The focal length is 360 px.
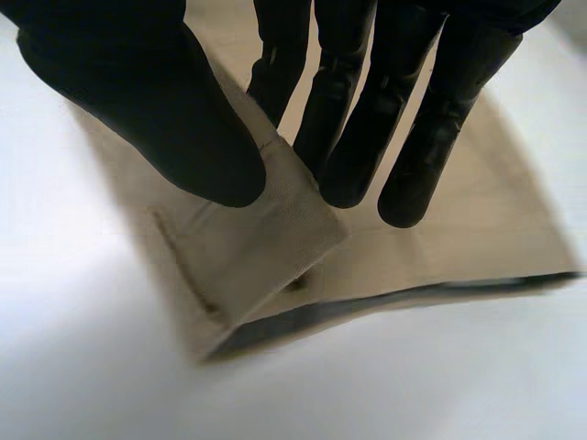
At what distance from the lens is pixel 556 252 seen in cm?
30.8

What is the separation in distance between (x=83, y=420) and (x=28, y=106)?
0.579 ft

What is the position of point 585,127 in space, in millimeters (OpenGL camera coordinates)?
(380, 115, -461)

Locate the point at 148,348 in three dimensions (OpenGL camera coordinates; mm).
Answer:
(-69, -64, -175)

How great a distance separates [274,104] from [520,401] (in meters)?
0.235

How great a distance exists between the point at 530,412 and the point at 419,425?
8.3cm

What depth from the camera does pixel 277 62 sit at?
0.492 ft

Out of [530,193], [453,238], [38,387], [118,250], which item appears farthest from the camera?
[530,193]

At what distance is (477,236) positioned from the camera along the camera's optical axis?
284 millimetres

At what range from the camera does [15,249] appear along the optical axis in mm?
177

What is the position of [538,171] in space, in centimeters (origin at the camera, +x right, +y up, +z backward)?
(25.2, 4.6, -36.3)

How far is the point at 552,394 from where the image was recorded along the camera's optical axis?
23.6 centimetres

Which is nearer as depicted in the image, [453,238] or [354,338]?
[354,338]

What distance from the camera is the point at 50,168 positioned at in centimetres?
20.0

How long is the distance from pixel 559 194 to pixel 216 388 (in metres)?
0.369

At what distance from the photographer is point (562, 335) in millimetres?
264

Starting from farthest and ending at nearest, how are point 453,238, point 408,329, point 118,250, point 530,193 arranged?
1. point 530,193
2. point 453,238
3. point 408,329
4. point 118,250

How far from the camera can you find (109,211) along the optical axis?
0.648 ft

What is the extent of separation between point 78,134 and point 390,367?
0.228 meters

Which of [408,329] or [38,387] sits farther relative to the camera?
[408,329]

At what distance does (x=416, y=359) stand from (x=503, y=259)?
0.122m

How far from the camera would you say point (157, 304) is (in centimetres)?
18.5

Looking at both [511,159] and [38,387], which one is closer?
[38,387]
